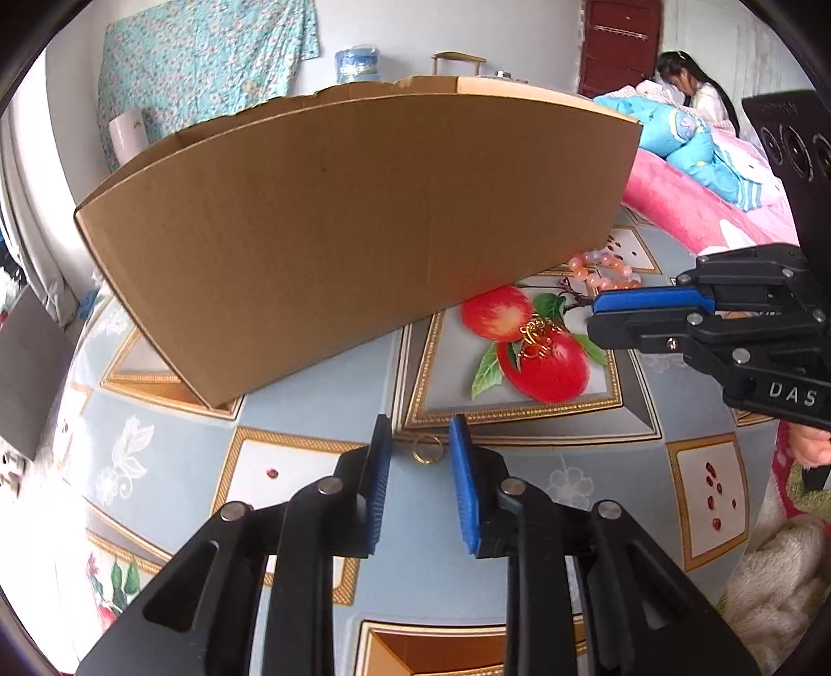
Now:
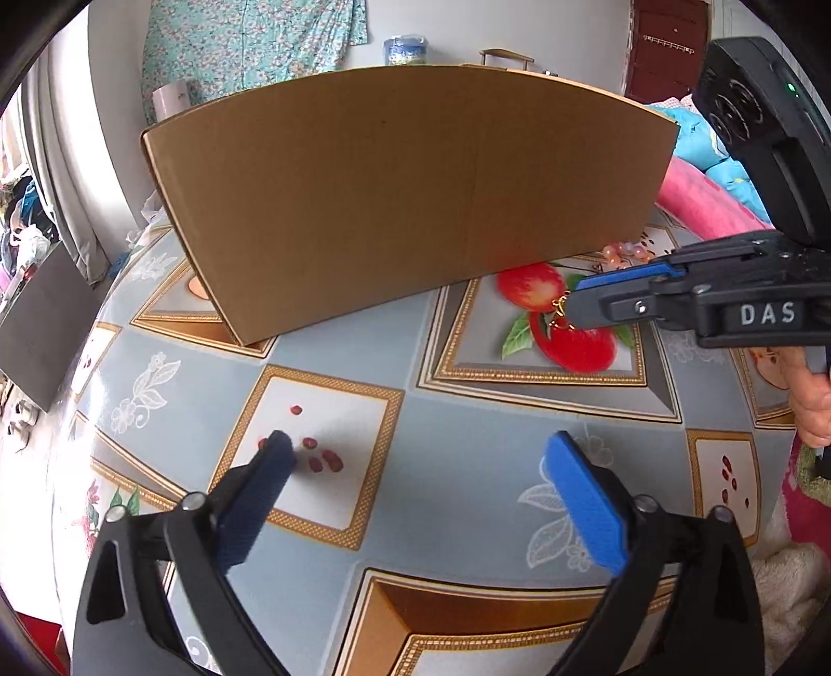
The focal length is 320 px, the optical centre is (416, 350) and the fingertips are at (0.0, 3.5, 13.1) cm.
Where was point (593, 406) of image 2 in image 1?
[569, 436]
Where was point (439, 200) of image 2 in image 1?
[394, 239]
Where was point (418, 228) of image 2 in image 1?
[375, 271]
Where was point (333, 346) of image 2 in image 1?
[300, 402]
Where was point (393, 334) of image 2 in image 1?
[359, 383]
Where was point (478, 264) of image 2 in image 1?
[441, 297]
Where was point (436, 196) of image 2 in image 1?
[390, 235]
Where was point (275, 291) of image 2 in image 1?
[234, 353]
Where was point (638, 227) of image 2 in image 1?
[603, 232]
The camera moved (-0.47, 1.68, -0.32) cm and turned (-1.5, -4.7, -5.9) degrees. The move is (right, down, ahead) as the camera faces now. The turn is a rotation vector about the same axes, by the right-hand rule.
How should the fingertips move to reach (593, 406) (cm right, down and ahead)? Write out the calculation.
In image 1: (569, 436)
Lens distortion: too large to triangulate
Depth ≈ 12.2 cm
Right of the camera ≈ 7.7 cm
Down from the camera ≈ 2.4 cm
From the fingertips = (right, down, depth) − fingertips = (7.7, 2.4, 12.2) − (0.0, 3.5, 13.1) = (7.7, -1.1, -0.9) cm
Between the fingers? no
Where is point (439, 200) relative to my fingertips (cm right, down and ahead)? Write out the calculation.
In image 1: (394, 239)
Lens distortion: too large to triangulate
Depth ≈ 12.2 cm
Right of the camera ≈ 0.9 cm
Down from the camera ≈ -6.2 cm
From the fingertips = (right, down, depth) − fingertips = (0.9, -6.2, 12.2) − (0.0, 3.5, 13.1) = (0.9, -9.7, -0.9) cm
Between the fingers? no
